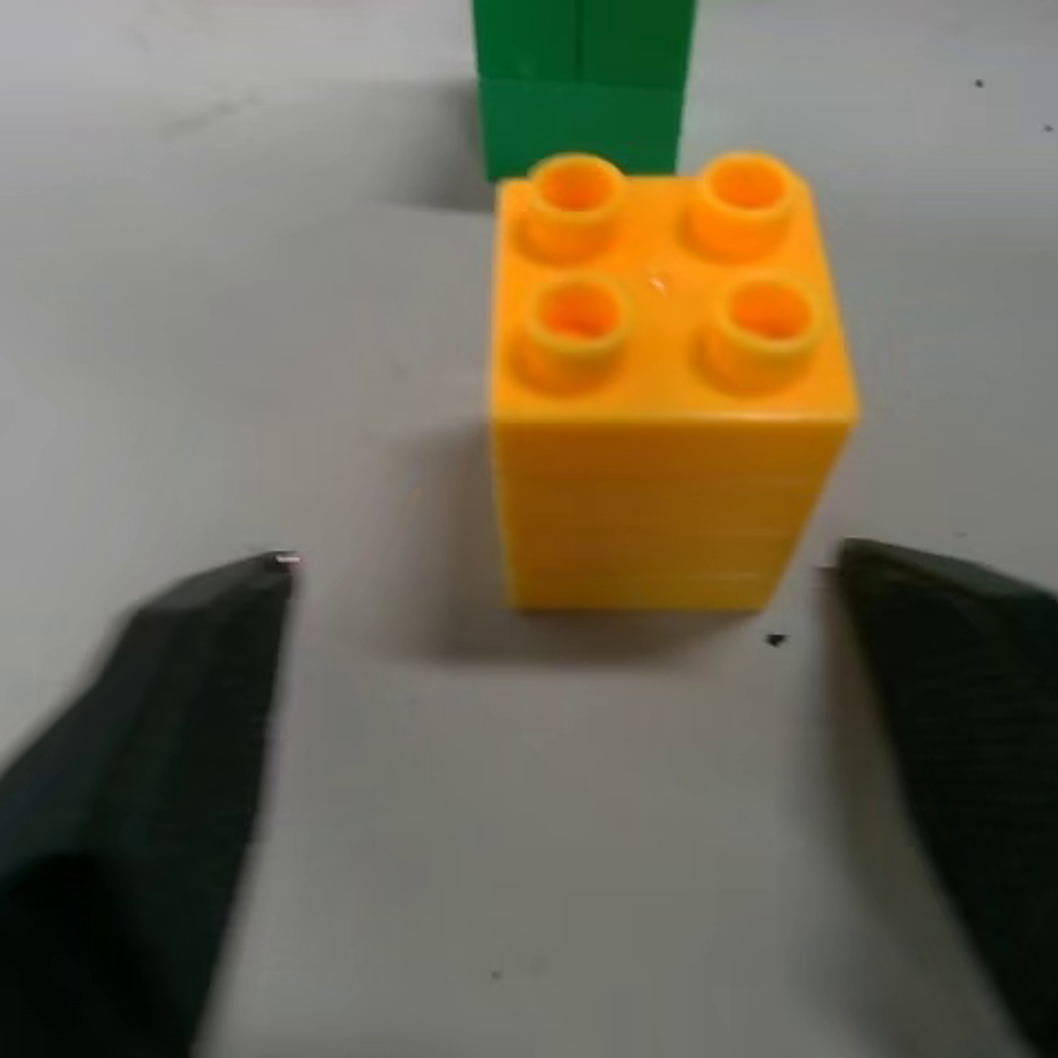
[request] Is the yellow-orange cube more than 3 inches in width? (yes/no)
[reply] No.
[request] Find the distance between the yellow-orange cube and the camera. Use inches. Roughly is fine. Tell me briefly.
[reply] Approximately 3 inches.
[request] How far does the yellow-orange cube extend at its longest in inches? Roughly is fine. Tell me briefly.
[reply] Best guess, 2 inches.
